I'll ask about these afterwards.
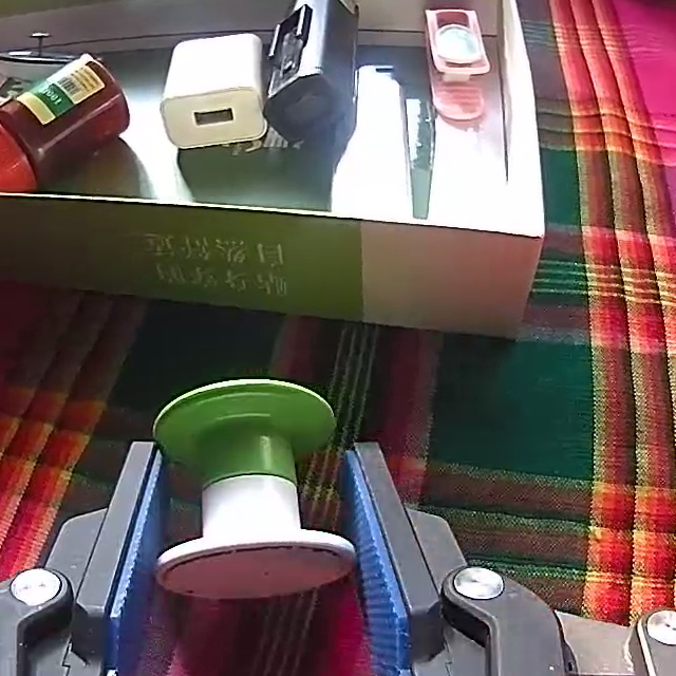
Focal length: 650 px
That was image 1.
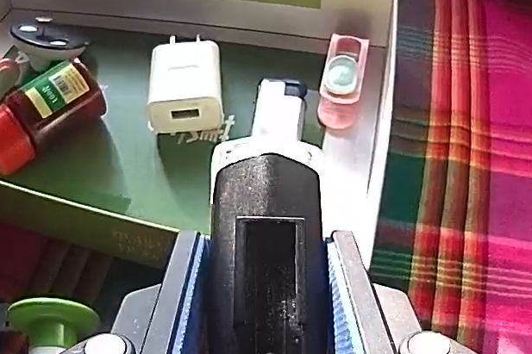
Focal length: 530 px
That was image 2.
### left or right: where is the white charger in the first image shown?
Left.

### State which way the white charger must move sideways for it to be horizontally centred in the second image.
Right.

